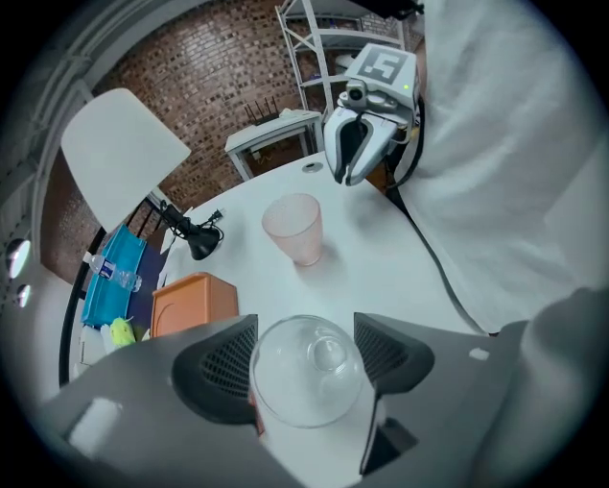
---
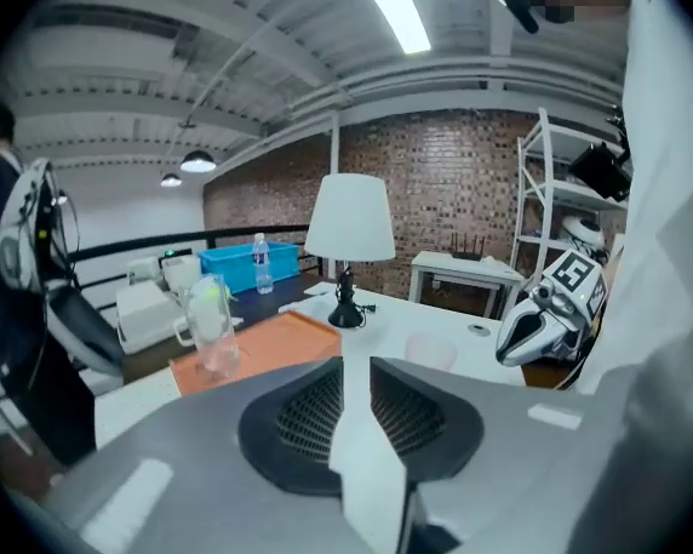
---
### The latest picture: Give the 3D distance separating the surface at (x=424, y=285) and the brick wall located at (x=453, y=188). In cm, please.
Around 113 cm.

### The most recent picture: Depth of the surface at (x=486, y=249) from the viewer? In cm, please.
Around 161 cm.

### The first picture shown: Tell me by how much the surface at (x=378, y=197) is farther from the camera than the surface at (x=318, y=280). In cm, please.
Around 7 cm.

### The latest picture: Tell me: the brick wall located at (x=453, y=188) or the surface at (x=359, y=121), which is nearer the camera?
The brick wall located at (x=453, y=188).

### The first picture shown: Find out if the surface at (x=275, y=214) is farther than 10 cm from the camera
Yes.

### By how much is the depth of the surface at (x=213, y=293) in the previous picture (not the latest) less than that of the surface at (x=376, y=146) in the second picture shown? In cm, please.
176 cm.

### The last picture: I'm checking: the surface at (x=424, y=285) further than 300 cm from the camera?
No.

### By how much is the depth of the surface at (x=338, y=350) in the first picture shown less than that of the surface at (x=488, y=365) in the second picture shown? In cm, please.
15 cm.

